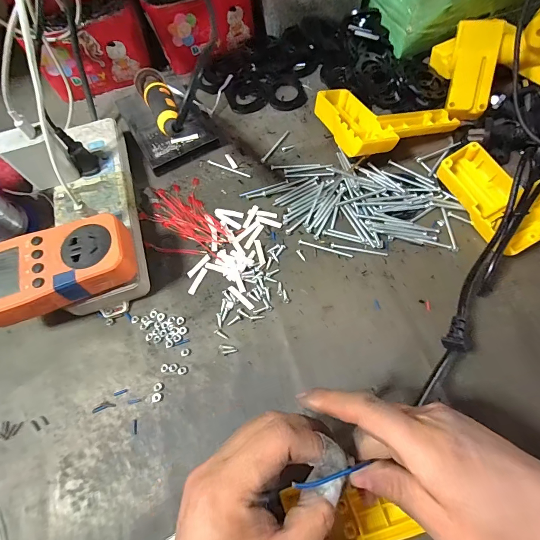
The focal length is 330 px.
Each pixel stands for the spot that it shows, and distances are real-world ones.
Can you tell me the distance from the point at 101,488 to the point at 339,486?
0.656 ft

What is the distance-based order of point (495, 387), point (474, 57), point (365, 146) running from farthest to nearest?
point (474, 57) → point (365, 146) → point (495, 387)

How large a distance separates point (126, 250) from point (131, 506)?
0.200 m

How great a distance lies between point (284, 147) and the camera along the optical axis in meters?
0.394

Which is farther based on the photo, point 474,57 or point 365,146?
point 474,57

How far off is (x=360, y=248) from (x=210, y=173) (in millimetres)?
195

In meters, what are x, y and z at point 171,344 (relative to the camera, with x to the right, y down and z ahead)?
(-0.090, 0.068, 0.312)

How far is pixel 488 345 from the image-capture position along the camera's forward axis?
0.293 m

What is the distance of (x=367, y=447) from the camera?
0.625ft

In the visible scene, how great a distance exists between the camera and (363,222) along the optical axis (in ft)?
1.117

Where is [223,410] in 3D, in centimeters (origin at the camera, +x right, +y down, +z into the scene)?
(-3.9, 11.8, 28.6)

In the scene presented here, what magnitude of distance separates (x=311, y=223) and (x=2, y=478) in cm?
34.4

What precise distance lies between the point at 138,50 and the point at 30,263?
12.74 inches

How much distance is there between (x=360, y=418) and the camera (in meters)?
0.178

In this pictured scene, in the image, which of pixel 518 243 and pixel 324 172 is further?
pixel 324 172

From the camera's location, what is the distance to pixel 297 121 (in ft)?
1.352

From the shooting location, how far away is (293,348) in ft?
0.993

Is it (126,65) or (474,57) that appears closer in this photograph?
(474,57)

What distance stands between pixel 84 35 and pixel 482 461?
536 mm

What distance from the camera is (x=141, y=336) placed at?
12.53 inches

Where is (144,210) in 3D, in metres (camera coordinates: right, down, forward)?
(-0.140, -0.068, 0.371)

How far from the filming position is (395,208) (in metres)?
0.343

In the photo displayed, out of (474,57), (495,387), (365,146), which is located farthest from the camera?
(474,57)
